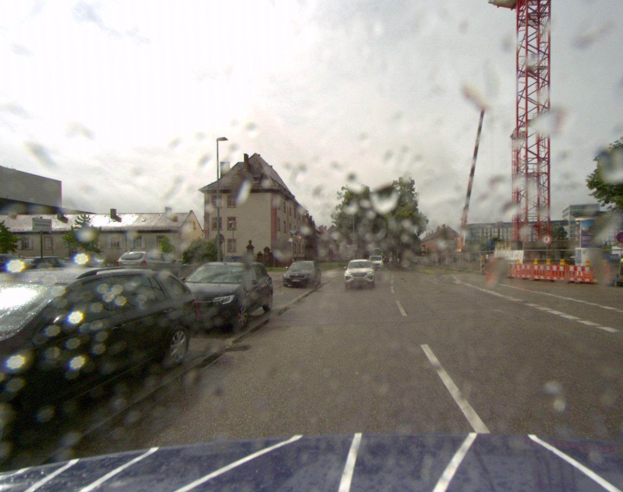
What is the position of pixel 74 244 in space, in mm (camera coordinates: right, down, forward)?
(-31259, -71, 50978)

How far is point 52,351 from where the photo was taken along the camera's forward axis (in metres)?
3.26

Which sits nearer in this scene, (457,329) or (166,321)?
(166,321)

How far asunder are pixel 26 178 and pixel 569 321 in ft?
357

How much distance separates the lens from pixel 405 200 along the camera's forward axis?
62.2 metres

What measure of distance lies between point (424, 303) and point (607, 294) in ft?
29.5

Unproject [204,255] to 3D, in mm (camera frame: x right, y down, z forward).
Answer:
(-6782, 692, 23625)

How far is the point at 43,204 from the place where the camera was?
83.9 metres

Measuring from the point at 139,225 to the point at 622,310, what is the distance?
196 feet

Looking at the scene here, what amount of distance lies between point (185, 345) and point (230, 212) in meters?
49.2

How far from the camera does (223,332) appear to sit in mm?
7438

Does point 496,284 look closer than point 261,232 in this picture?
Yes

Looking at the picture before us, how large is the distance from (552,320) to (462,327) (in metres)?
2.38

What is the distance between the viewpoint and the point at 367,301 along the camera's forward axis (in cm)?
1274

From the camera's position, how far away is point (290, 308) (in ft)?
39.4

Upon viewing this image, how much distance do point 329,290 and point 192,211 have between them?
45116 mm

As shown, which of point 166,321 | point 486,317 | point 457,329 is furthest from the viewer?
point 486,317

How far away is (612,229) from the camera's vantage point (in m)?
18.2

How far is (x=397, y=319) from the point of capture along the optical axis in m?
8.71

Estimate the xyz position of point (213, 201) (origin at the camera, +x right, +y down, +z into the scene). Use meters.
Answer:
(-14.10, -6.55, 53.90)

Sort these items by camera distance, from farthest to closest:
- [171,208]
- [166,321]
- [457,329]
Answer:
[171,208], [457,329], [166,321]

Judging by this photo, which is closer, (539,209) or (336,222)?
(539,209)

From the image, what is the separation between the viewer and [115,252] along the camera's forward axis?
186ft
